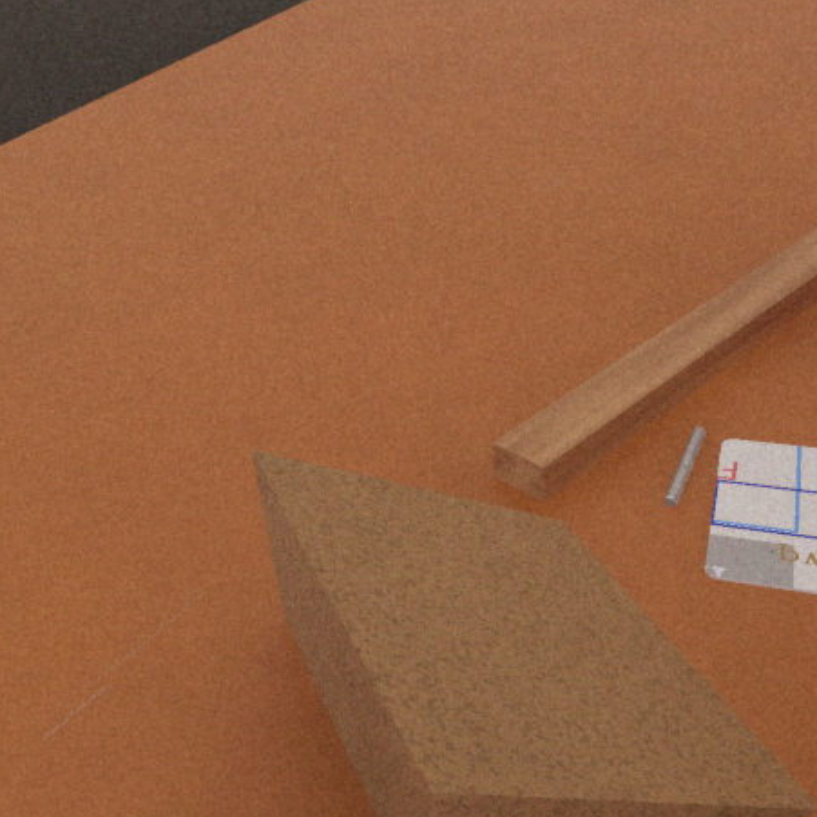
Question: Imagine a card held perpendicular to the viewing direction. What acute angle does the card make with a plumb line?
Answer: 33°

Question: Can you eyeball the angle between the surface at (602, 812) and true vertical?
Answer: 0°

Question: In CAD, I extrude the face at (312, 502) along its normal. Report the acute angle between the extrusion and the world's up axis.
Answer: 33°

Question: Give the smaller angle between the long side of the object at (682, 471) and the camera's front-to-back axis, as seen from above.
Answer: 28°

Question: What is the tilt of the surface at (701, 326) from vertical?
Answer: 90°

